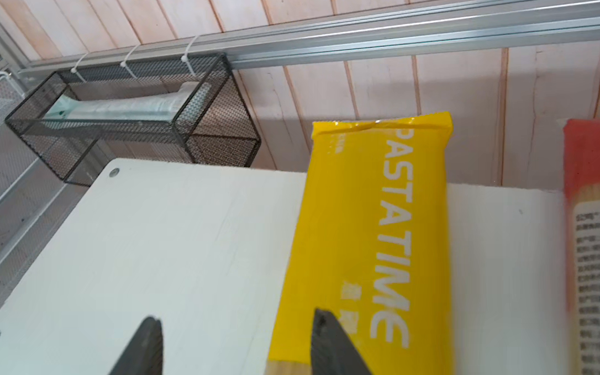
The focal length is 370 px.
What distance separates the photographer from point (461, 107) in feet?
1.342

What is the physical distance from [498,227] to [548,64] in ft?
0.659

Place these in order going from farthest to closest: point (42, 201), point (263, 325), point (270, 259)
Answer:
1. point (42, 201)
2. point (270, 259)
3. point (263, 325)

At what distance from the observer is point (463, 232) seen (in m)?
0.233

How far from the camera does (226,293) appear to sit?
0.245 m

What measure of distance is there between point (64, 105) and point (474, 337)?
505 mm

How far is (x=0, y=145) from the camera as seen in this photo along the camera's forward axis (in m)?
0.570

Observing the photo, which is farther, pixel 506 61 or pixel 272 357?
pixel 506 61

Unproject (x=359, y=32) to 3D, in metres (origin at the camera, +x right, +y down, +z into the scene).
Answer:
(0.052, -0.133, 0.335)

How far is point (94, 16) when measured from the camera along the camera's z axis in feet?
1.502

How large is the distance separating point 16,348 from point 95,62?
358 mm

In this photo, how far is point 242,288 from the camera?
244 millimetres

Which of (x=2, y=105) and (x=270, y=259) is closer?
(x=270, y=259)

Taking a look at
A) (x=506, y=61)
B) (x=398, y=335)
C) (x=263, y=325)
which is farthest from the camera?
(x=506, y=61)

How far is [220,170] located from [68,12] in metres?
0.382

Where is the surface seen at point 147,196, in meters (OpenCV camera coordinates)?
(-0.139, 0.008, 0.321)

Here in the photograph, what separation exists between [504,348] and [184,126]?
271 mm

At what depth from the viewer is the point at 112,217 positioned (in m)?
0.317

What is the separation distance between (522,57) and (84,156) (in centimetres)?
59.7

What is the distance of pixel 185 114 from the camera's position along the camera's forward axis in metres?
0.339

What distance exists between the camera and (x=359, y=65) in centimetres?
40.9

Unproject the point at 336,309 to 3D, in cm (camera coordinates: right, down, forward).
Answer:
(1.5, 5.2, 19.1)

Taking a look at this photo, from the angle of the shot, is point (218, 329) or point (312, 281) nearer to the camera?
point (312, 281)
